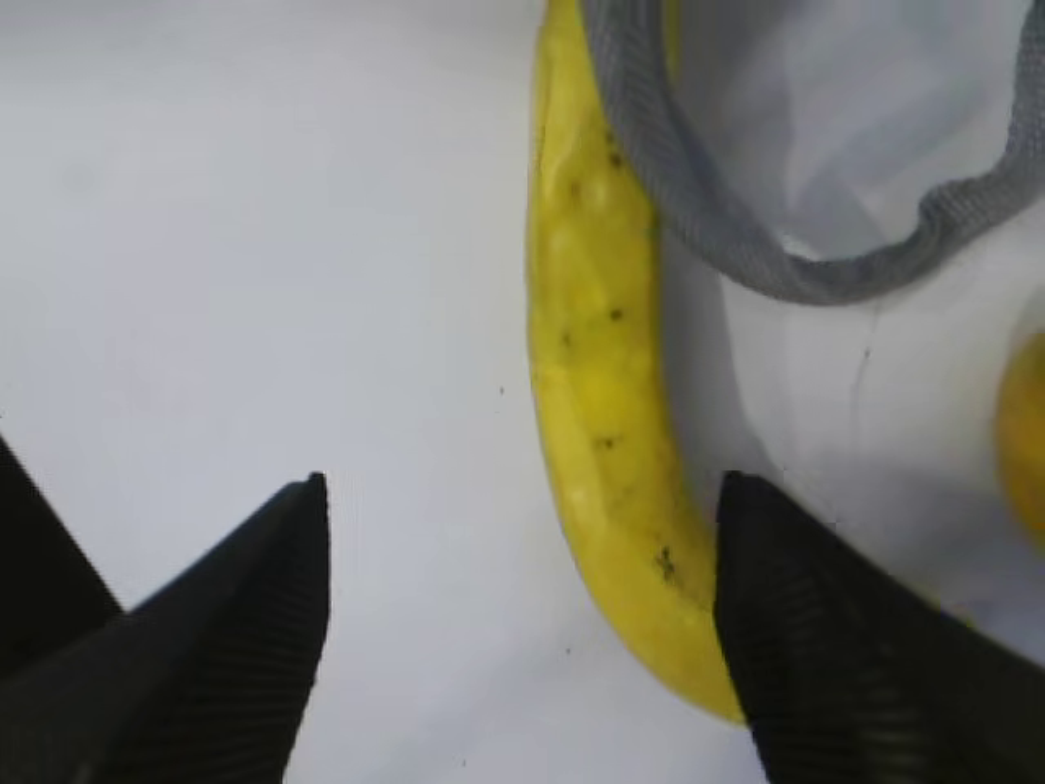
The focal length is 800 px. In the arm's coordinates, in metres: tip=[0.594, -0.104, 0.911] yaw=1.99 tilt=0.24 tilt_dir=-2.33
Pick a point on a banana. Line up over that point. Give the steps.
Banana: at (640, 539)
Spot straight below the gripper: (537, 423)
Error right in the image ≈ 0.023 m
Error up in the image ≈ -0.025 m
Image right, in the arm's axes = (cos(yaw), sin(yaw)) = (cos(1.99), sin(1.99)) = (-0.407, 0.913)
Image up, in the arm's axes = (-sin(yaw), cos(yaw)) = (-0.913, -0.407)
Move = error right × image right + error up × image up = 0.023 × (-0.407, 0.913) + (-0.025) × (-0.913, -0.407) = (0.013, 0.031) m
Goal = tip + move = (0.594, -0.104) + (0.013, 0.031) = (0.607, -0.073) m
Length of the move = √(0.013² + 0.031²) = 0.034 m
Already lined up (within 0.02 m)? 0.034 ≥ 0.02, so no
